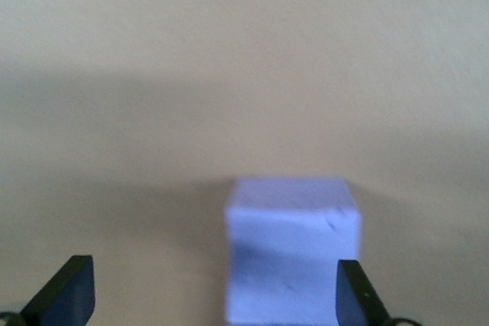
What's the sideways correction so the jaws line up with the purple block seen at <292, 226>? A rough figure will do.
Right: 33 mm

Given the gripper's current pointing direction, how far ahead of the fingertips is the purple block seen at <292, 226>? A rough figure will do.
25 mm

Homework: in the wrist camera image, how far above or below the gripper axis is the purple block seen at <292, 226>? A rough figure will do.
Up: 13 mm

